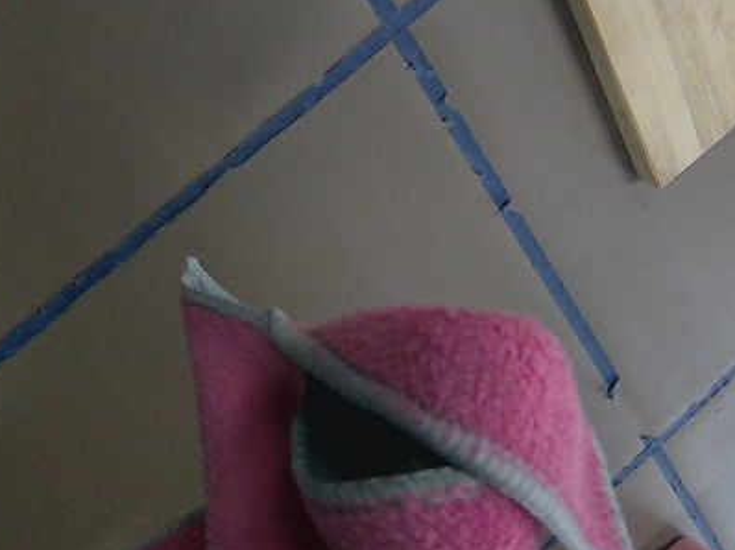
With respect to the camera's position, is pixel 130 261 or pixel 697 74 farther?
pixel 697 74

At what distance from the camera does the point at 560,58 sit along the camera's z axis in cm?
44.5

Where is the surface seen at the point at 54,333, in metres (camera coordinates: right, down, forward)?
(-0.141, 0.026, 0.394)

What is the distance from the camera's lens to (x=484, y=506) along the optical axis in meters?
0.132

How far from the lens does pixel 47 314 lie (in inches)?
15.26

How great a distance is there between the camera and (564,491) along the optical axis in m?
0.139

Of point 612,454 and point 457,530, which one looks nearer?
point 457,530

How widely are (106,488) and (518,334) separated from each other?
35.7 cm

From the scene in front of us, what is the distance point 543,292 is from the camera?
516 millimetres

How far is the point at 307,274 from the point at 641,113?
20.4 centimetres

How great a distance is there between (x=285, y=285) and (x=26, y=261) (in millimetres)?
123

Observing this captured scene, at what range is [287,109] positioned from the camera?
393 millimetres

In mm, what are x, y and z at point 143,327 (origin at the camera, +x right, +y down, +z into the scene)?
(-106, 25, 412)

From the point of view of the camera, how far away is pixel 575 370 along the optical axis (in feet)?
1.834

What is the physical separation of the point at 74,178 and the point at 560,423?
283mm

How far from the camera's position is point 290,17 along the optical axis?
374mm

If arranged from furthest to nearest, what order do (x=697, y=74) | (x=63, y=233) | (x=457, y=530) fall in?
1. (x=697, y=74)
2. (x=63, y=233)
3. (x=457, y=530)

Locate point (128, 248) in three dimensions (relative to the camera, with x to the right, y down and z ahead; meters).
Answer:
(-0.108, -0.012, 0.391)

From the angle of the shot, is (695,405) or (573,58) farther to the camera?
(695,405)

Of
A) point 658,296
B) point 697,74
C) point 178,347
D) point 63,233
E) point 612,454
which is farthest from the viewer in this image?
point 612,454

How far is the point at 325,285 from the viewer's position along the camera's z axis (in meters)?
0.446

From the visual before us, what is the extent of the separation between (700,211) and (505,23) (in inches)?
8.20

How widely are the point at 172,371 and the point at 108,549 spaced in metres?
0.108
